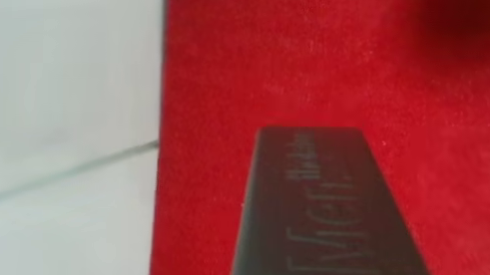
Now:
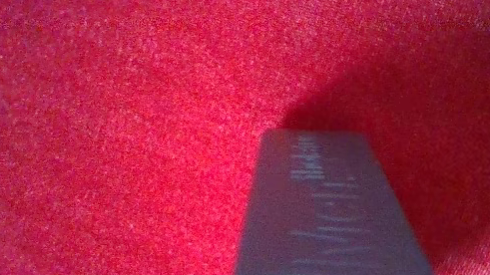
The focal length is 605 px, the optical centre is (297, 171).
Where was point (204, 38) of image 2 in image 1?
hidden
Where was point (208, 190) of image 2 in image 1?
out of view
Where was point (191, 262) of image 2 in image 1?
out of view
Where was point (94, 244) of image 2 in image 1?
out of view
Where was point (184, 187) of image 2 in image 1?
out of view
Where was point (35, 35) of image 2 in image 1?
out of view
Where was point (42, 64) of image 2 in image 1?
out of view
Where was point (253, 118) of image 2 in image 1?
out of view
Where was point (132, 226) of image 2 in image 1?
out of view
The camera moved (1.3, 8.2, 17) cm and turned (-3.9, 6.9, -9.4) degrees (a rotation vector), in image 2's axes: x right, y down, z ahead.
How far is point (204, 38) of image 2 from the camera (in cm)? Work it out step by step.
Same point in image 1: hidden, so can't triangulate
Depth by eye ≈ 19.9 cm
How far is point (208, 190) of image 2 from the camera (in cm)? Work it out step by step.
Same point in image 1: out of view, so can't triangulate
Depth by eye ≈ 21.2 cm
